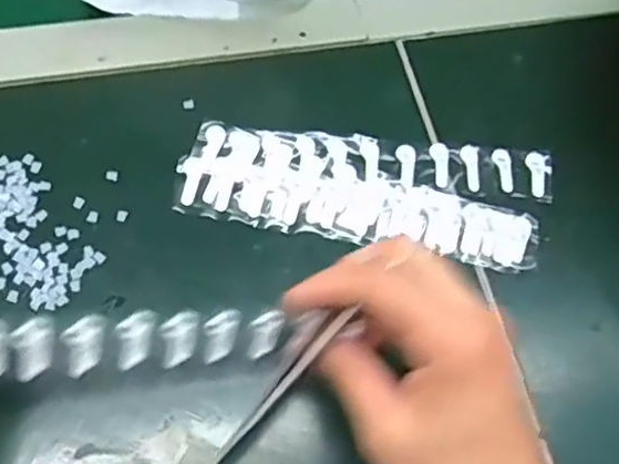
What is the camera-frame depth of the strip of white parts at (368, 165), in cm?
39.9
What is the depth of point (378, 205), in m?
0.381
